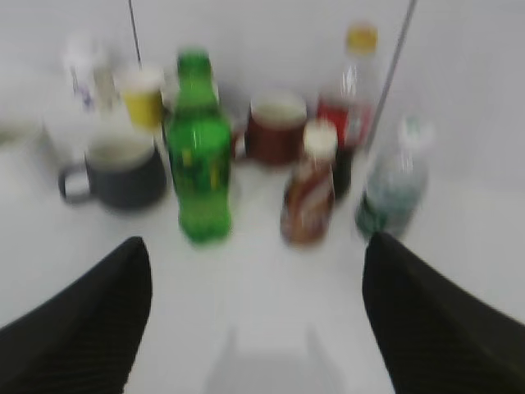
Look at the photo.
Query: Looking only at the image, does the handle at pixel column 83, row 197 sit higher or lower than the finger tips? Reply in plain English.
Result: In the image, the handle at pixel column 83, row 197 appears higher than the finger tips.
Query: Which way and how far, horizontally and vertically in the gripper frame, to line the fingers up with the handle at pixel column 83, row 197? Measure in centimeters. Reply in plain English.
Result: In the gripper's own frame, pointing the fingers straight at the handle at pixel column 83, row 197 calls for a shift of 16.3 cm to the left and 9.8 cm down.
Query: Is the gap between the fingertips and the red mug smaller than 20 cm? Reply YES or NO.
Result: NO
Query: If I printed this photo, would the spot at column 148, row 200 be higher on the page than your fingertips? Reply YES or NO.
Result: YES.
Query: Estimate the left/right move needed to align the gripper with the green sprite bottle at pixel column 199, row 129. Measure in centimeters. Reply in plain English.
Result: The lateral shift required before the jaws line up with the green sprite bottle at pixel column 199, row 129 is 3.7 cm to the left.
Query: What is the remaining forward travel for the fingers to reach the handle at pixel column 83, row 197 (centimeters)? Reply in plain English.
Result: The forward offset of the handle at pixel column 83, row 197 from the gripper's fingertips along the tool axis is 24.7 cm.
